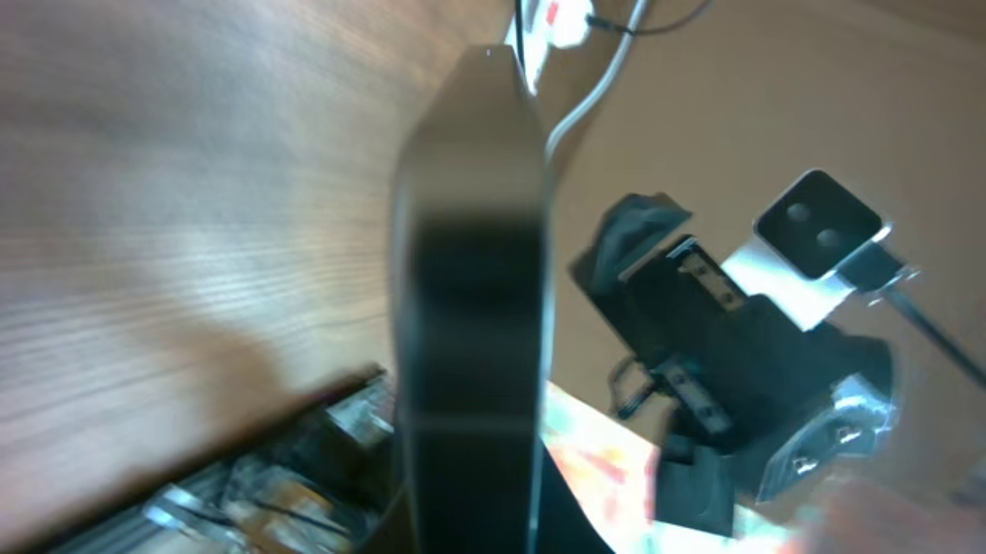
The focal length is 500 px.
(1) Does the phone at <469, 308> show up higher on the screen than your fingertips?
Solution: yes
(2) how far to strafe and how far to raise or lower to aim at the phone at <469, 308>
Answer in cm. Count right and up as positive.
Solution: -0.1, +4.8
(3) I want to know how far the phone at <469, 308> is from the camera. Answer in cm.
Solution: 4.9
